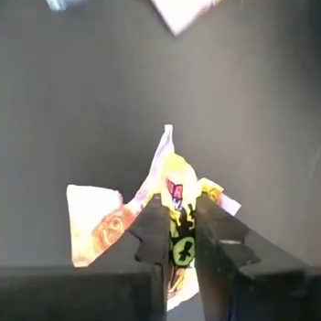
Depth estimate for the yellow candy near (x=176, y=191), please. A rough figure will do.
Roughly 10 cm.
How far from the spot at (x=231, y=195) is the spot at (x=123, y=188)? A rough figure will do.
Roughly 7 cm.
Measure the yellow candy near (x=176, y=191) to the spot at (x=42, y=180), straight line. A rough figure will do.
Roughly 10 cm.
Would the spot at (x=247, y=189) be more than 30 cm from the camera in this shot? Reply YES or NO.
NO.
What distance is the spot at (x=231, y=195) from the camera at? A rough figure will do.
Roughly 18 cm.
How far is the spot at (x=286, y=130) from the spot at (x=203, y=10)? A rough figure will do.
Roughly 9 cm.
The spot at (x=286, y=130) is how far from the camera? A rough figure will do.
Roughly 18 cm.
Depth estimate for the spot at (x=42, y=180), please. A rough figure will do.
Roughly 17 cm.
